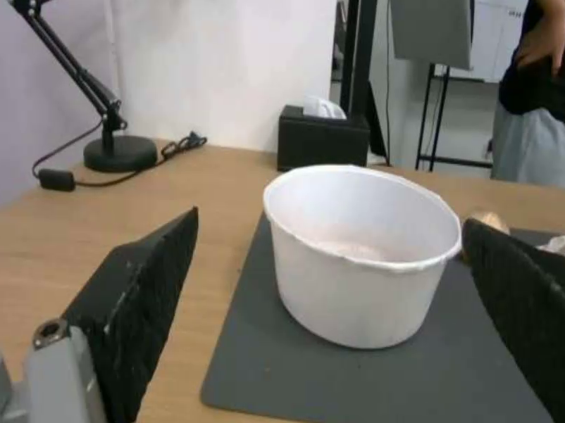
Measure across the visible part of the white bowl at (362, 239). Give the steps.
True size: about 21.9 cm
Edges: (362, 168), (362, 348)
Size in pixels = 348 - 168 = 180 px
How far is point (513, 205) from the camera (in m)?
0.737
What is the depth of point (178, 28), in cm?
82.3
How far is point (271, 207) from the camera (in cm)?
40.6
